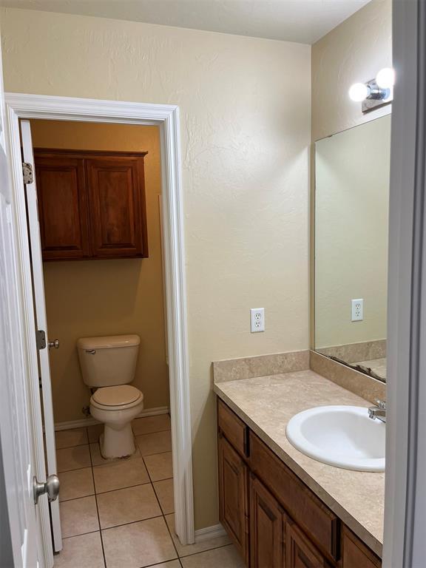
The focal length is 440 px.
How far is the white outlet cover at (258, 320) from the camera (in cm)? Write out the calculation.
Edge pixels: (257, 307), (257, 332)
True size ≈ 12.8 cm
Size in pixels = 332 - 307 = 25 px
Depth = focal length * true size / size in pixels = 440 * 12.8 / 25 = 225.3 cm
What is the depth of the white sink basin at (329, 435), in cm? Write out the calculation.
Edge pixels: (285, 433), (385, 441)
True size ≈ 39.9 cm
Size in pixels = sqrt((385 - 285)^2 + (441 - 433)^2) = 100 px
Depth = focal length * true size / size in pixels = 440 * 39.9 / 100 = 175.6 cm
